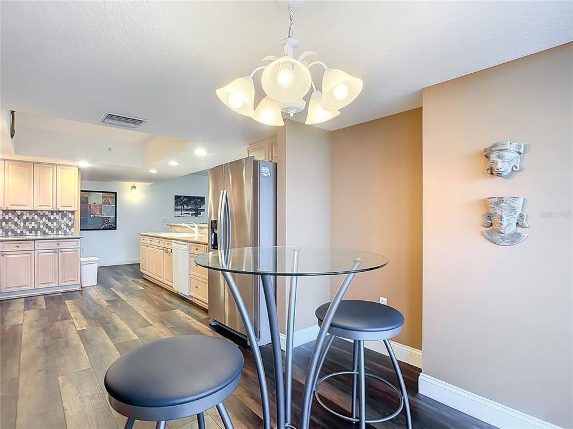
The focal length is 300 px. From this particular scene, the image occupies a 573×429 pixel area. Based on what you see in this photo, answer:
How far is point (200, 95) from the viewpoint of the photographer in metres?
2.21

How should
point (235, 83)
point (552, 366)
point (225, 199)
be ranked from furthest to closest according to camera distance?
point (225, 199), point (552, 366), point (235, 83)

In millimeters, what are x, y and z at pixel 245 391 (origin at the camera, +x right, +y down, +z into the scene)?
(-298, 1280, 2139)

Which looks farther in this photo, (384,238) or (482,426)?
(384,238)

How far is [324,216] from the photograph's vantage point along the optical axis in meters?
3.19

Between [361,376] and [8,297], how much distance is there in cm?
544

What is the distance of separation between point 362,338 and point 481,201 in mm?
1188

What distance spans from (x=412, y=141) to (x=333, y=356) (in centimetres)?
205

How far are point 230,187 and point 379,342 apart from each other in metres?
2.13

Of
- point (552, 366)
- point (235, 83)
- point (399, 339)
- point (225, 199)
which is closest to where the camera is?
point (235, 83)

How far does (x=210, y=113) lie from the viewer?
2.59 meters

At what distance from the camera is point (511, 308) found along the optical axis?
176 centimetres

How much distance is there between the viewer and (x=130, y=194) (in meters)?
7.50

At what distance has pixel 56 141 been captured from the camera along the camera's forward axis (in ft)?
15.6

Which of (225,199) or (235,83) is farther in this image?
(225,199)

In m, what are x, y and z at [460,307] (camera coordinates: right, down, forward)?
(1.15, 0.62, 1.96)

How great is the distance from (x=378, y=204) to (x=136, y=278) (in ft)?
16.6

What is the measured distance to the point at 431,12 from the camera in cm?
133

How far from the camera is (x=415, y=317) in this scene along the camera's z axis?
2.52 metres

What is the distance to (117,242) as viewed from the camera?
729 cm

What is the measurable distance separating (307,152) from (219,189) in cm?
110

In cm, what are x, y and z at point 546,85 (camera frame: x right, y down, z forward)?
(147, -73, 167)
